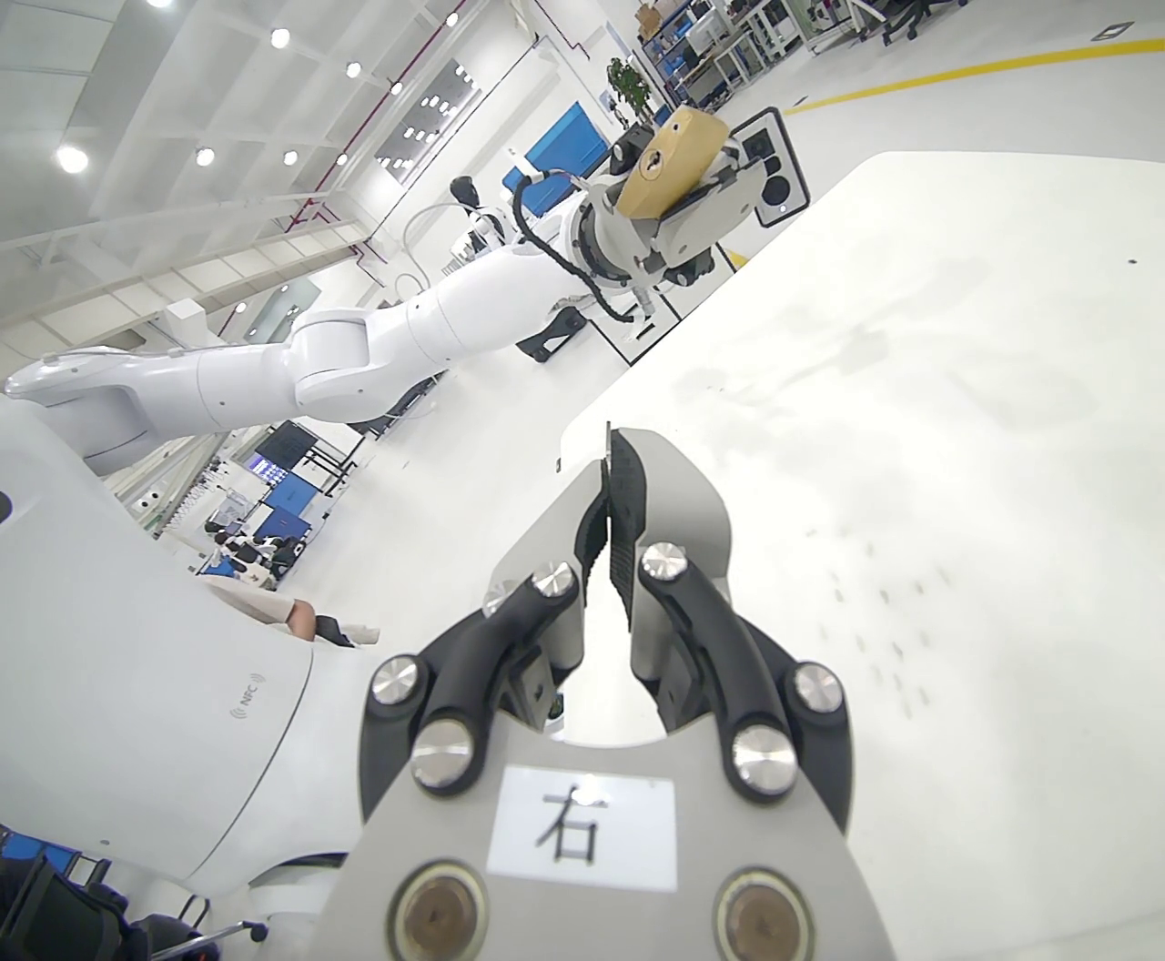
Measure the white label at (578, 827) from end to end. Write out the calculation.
Physical span ≈ 2.2 cm
Endpoints: (495, 820), (675, 837)
Apparent span = √((675 - 495)² + (837 - 820)²) = 181 px
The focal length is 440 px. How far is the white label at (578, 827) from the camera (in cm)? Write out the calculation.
Distance from the camera = focal length · physical span / apparent span = 440 · 2.2 / 181 = 5.3 cm
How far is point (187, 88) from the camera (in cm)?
299.8
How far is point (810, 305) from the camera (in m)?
0.440
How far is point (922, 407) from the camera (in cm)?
27.7
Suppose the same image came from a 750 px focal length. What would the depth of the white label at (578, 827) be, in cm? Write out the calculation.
Distance from the camera = focal length · physical span / apparent span = 750 · 2.2 / 181 = 9.1 cm
